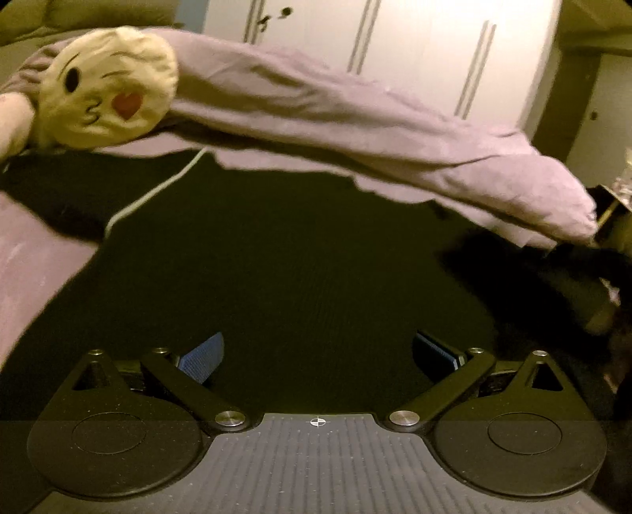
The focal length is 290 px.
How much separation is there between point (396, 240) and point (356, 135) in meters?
0.267

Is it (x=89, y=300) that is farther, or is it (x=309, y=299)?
(x=309, y=299)

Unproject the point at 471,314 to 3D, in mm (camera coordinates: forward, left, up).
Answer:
(246, -141, -47)

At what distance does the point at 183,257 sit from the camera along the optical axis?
0.209 meters

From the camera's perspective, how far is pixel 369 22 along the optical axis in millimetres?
1455

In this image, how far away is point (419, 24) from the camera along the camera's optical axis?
54.32 inches

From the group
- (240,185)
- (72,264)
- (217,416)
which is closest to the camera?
(217,416)

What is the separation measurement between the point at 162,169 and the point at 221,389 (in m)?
0.290

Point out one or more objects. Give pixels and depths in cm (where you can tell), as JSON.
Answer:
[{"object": "rolled lilac duvet", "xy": [356, 119], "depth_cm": 48.3}, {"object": "black knit sweater", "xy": [296, 257], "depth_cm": 24.8}, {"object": "carried sleeve", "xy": [553, 277]}, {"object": "yellow emoji pillow", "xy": [107, 87], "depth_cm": 34.1}]

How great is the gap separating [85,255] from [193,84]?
0.411 metres

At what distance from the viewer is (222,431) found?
58 mm

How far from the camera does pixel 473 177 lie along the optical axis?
488mm

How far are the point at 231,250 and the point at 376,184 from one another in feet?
1.081

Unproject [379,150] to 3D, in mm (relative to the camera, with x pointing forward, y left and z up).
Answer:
(485, -105, 202)

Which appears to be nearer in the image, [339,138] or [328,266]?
[328,266]

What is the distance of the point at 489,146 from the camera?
1.742ft

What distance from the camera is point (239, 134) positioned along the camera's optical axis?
1.750 feet

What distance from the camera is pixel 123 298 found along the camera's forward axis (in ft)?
0.539
